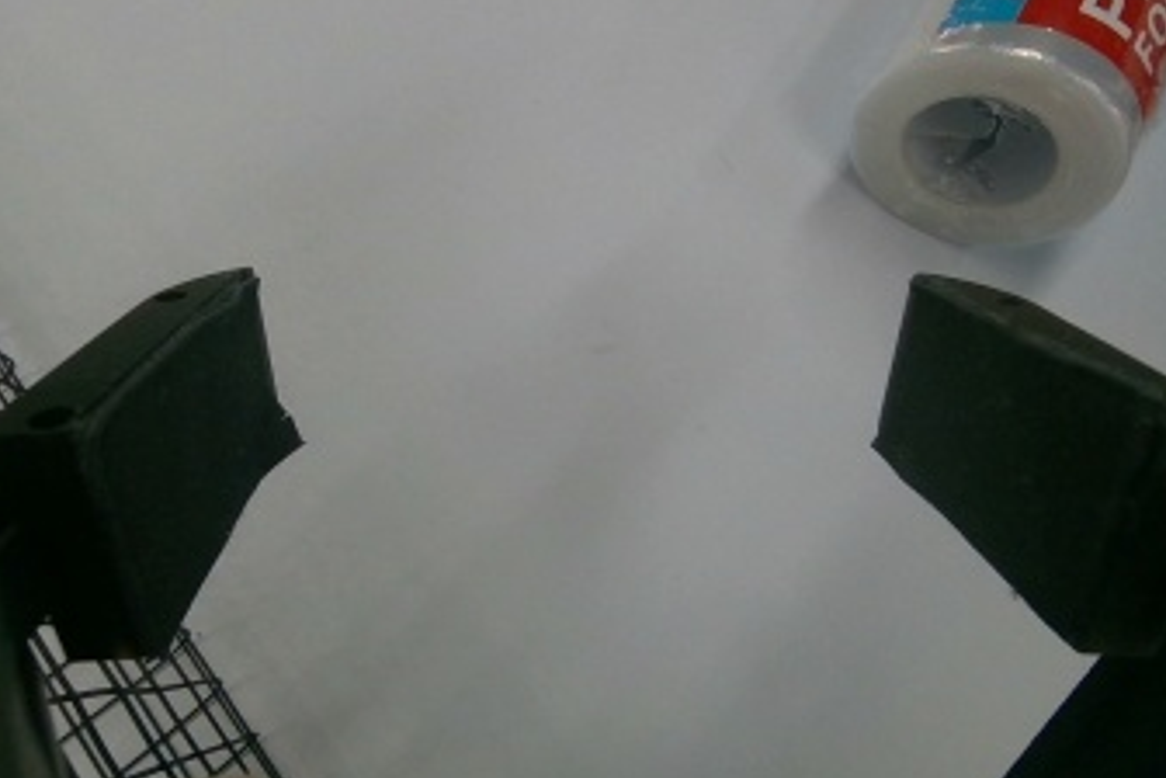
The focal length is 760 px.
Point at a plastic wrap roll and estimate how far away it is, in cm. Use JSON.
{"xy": [980, 140], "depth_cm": 19.0}
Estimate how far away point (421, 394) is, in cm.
18.2
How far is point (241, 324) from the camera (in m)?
0.091
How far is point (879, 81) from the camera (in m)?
0.183
